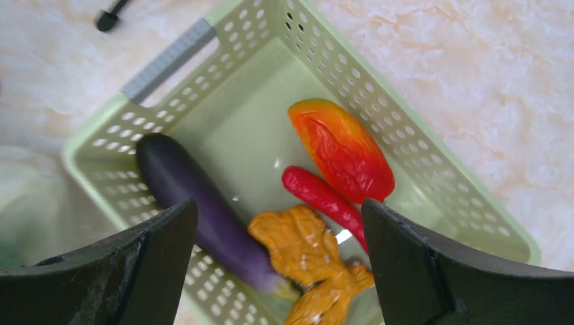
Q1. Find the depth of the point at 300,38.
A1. Around 0.261 metres.

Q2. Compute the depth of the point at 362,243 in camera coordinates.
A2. Around 0.267 metres.

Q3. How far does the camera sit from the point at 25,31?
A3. Around 0.292 metres.

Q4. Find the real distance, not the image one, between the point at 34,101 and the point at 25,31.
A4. Around 0.072 metres.

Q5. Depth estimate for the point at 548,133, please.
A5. Around 0.295 metres.

